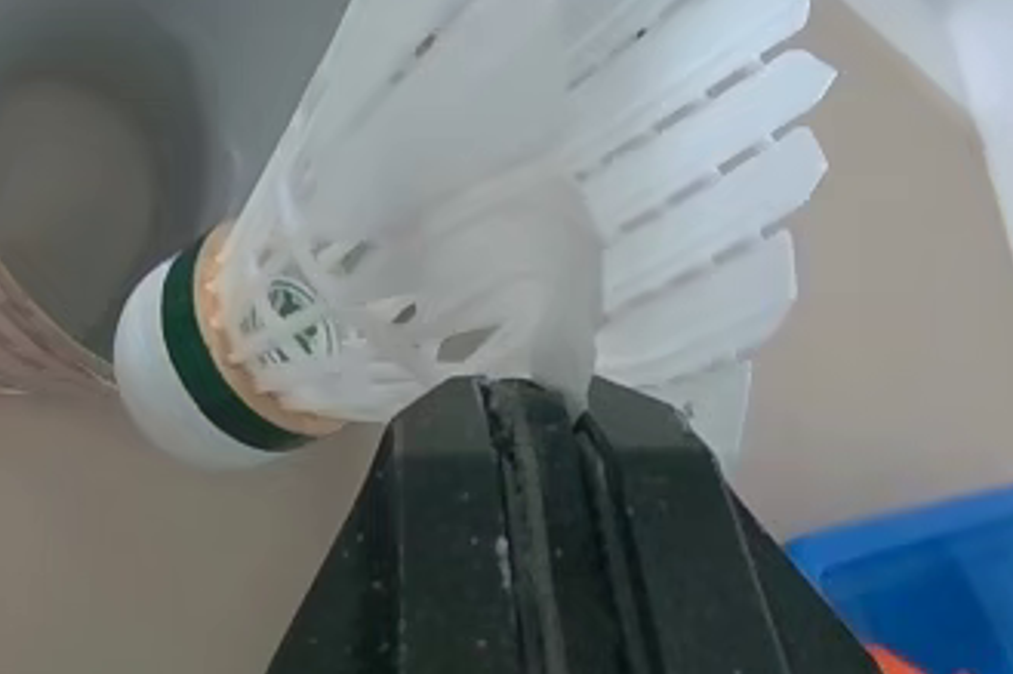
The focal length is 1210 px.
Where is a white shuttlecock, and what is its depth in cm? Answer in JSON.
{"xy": [595, 50], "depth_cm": 12.1}
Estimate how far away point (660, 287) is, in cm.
11.9
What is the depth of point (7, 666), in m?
0.22
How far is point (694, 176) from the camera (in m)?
0.12
